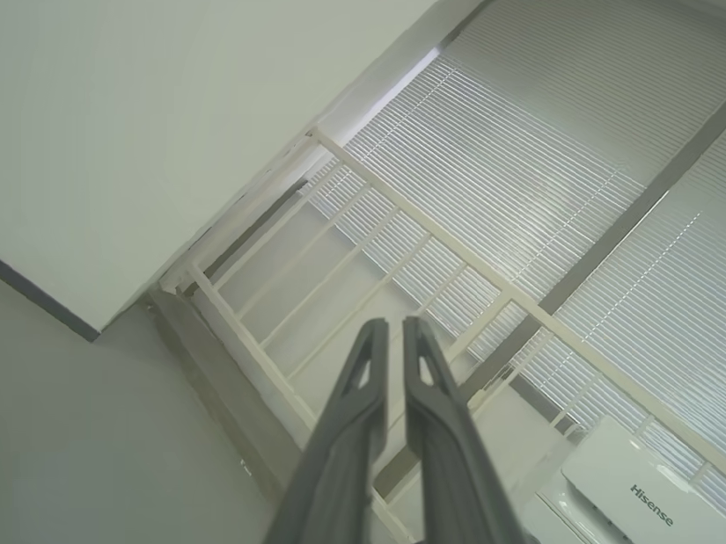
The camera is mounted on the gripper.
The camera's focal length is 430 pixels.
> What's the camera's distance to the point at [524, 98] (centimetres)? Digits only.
146.2
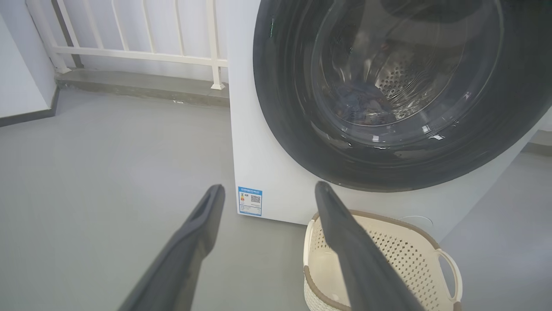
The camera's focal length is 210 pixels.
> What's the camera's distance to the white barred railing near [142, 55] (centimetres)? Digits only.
108.2
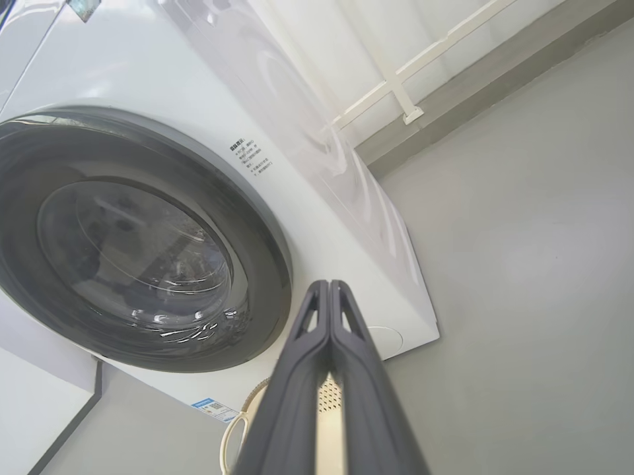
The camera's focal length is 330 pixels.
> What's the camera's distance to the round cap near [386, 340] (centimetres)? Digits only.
55.8
